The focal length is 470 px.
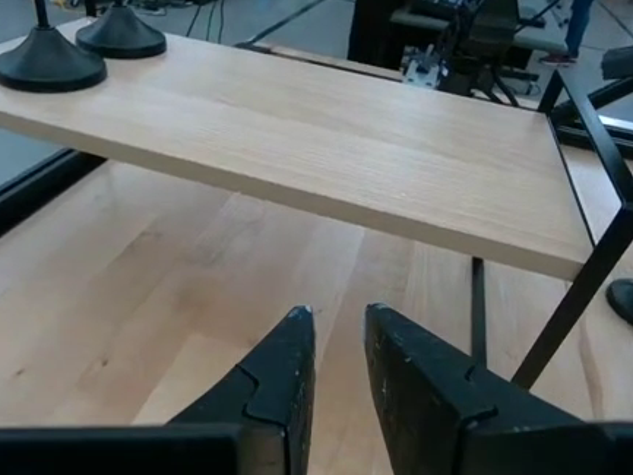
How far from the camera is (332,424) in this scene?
0.30m

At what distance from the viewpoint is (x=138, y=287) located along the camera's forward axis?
36.3cm

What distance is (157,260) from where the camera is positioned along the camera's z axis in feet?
1.28

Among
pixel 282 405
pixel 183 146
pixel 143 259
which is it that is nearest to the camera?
pixel 282 405

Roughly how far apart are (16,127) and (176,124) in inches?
3.50

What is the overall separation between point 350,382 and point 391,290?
10.5 cm

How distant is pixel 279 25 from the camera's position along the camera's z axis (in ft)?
10.37

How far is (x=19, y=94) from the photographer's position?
0.27 metres

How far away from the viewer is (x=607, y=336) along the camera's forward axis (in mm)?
400

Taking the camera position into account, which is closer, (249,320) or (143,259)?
(249,320)

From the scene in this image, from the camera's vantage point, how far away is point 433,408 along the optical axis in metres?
0.07

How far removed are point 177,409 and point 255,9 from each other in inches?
153.20

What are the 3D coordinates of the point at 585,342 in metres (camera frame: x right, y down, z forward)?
(0.216, 0.085, 0.390)

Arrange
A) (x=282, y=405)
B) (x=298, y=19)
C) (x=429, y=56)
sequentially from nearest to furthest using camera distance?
(x=282, y=405)
(x=429, y=56)
(x=298, y=19)

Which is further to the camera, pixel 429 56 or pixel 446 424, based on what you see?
pixel 429 56

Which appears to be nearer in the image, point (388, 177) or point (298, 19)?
point (388, 177)

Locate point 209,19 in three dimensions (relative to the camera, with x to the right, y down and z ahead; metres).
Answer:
(-0.749, -1.520, 3.256)

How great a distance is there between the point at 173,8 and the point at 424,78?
342.5 centimetres

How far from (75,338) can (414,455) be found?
0.30 meters

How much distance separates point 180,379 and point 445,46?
65.8cm

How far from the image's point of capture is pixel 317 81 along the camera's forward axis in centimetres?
35.9

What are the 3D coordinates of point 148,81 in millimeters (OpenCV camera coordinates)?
(-115, -106, 315)

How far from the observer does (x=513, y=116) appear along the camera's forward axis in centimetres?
35.7
